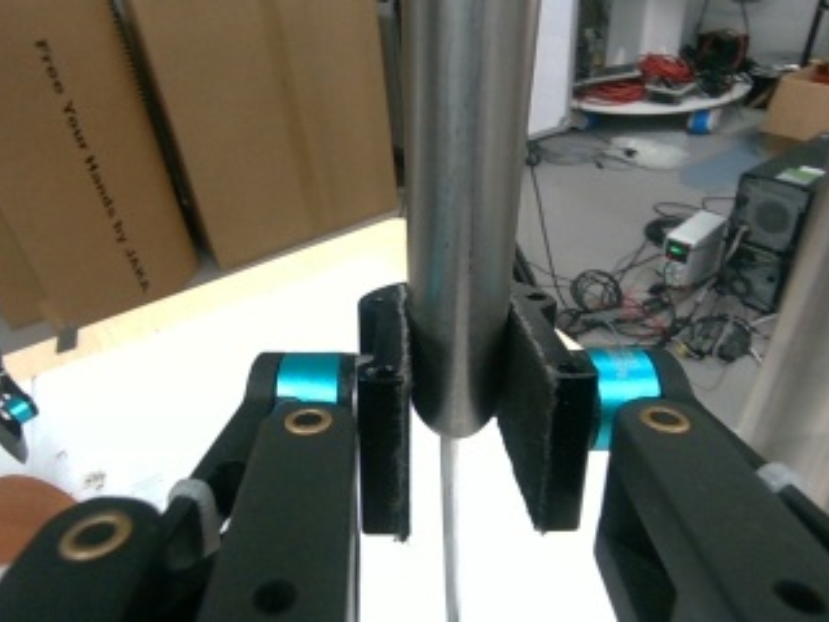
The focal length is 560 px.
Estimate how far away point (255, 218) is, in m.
1.93
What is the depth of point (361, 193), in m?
2.12
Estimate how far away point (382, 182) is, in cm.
216.0
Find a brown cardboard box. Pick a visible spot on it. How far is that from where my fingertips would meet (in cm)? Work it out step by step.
Where the fingertips would meet: at (439, 351), depth ≈ 11.2 cm
Brown cardboard box: at (265, 68), depth ≈ 173.0 cm
Forward = object depth - fingertip depth = 173.0 - 11.2 = 161.8 cm
Right of the fingertips ≈ -40.5 cm
Down from the fingertips ≈ -75.3 cm
Straight-line distance = sqrt(forward^2 + right^2 + down^2) = sqrt(161.8^2 + (-40.5)^2 + (-75.3)^2) = 183.0 cm
